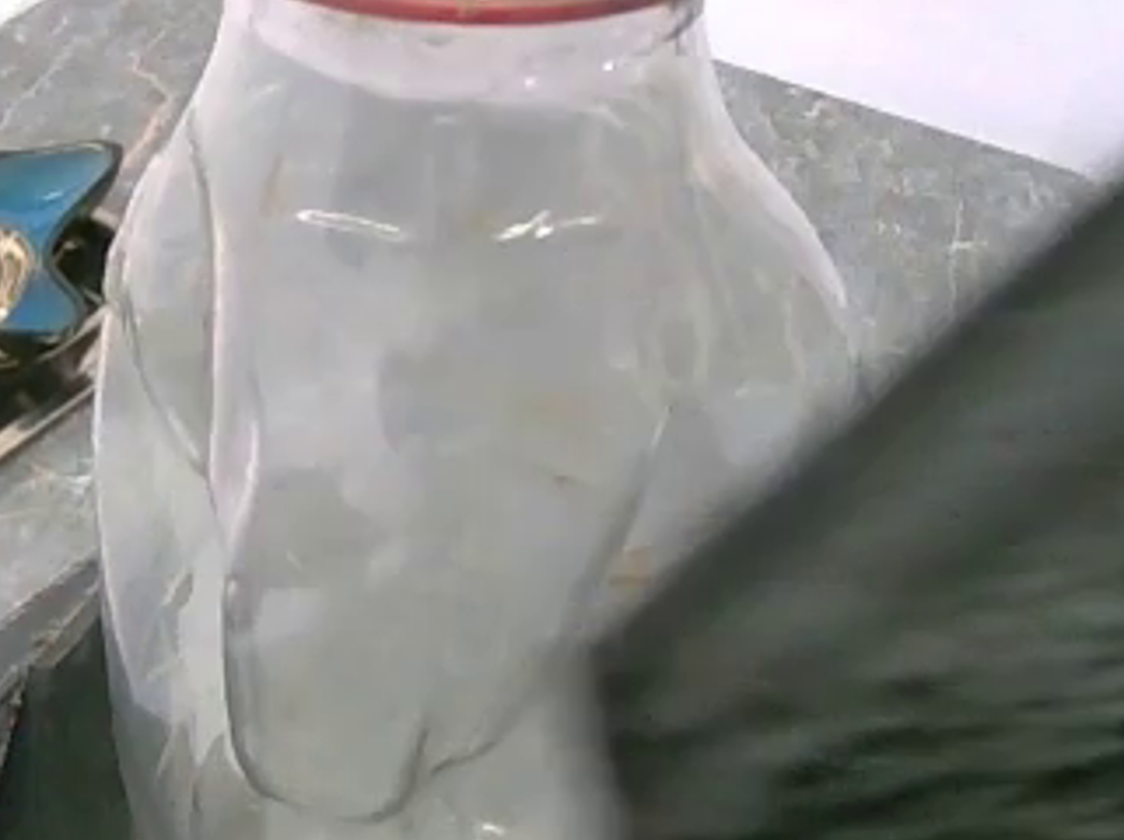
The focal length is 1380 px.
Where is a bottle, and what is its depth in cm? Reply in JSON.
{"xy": [474, 309], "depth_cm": 8.2}
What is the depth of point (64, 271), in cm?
67.2
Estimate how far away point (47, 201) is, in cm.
66.9
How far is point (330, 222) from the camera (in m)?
0.081
